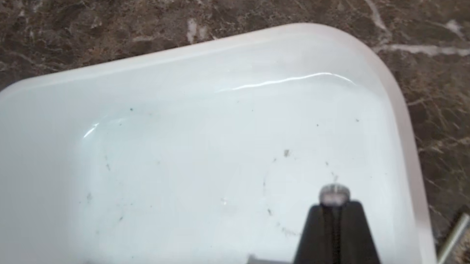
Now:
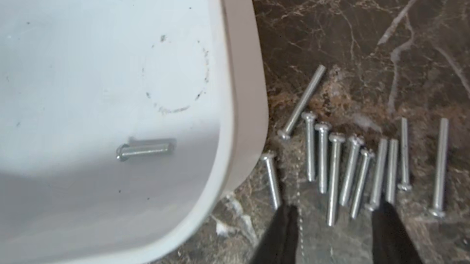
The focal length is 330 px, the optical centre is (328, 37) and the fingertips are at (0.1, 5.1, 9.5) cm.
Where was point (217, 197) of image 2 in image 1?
out of view
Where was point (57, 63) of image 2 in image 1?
[165, 159]
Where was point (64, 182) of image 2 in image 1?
out of view
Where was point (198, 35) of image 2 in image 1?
[327, 157]
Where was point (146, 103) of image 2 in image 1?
[268, 220]
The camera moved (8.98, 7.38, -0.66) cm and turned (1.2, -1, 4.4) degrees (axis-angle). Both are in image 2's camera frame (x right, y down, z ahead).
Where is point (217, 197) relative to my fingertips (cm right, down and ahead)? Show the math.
Match in image 1: out of view, so can't triangulate
Depth ~ 12.2 cm
Right of the camera ~ -4.1 cm
Down from the camera ~ 5.5 cm
Offset = (right, down, depth) - fingertips = (-4.1, 5.5, 12.2) - (0.1, 5.1, 9.5) = (-4.2, 0.4, 2.7) cm
Would the fingertips close on that exact spot? no
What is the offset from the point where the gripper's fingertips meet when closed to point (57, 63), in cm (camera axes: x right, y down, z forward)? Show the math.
Match in image 1: (165, 159)
Lens distortion: small
Corrected for the turn = (165, 159) rotated by (-1.2, 1, -4.4) degrees = (181, 178)
Shift in x = 181 - 57 = 124 px
Pixels from centre = 181 - 328 = -147 px
Depth = (focal length * move right - pixels from centre * move ahead) / shift = (330 * 8.98 - (-147) * (-0.66)) / 124 = (2963.4 - 97.02) / 124 = 2866.38 / 124 = 23.1 cm
Right of the camera ~ -19.1 cm
Down from the camera ~ 1.7 cm
Offset = (right, down, depth) - fingertips = (-19.1, 1.7, 23.1) - (0.1, 5.1, 9.5) = (-19.2, -3.4, 13.6) cm
Would the fingertips close on that exact spot? no
